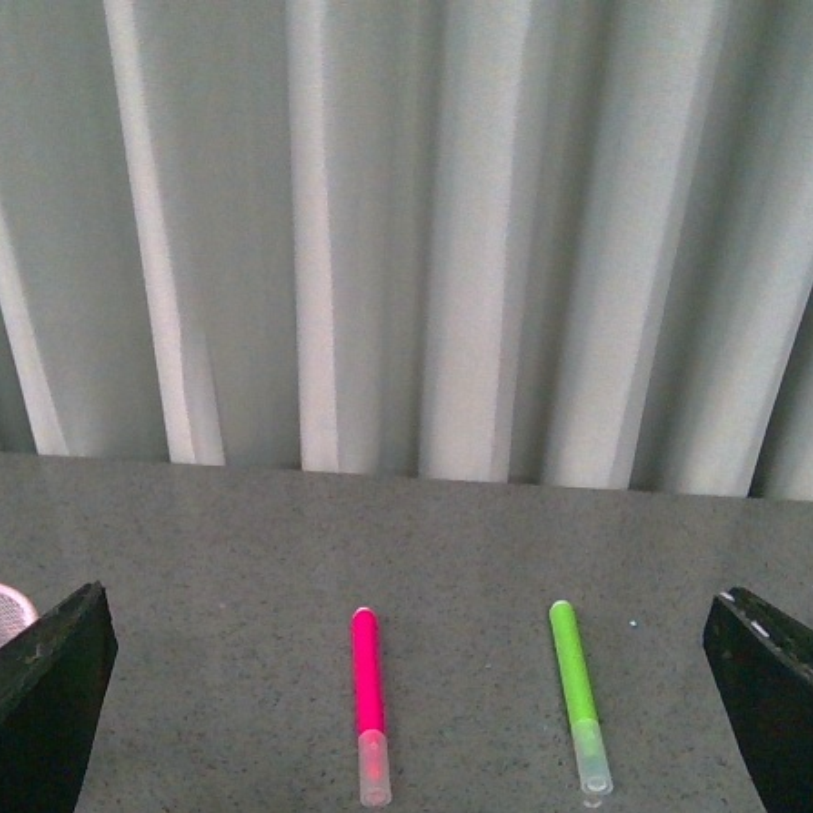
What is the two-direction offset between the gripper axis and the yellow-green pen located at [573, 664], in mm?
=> 131 mm to the right / 256 mm down
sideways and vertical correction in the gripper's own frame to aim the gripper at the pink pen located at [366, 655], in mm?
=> 9 mm to the right / 260 mm down
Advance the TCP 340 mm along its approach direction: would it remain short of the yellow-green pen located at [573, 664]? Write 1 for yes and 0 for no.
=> 0
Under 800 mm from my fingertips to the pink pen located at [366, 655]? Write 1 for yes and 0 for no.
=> 1
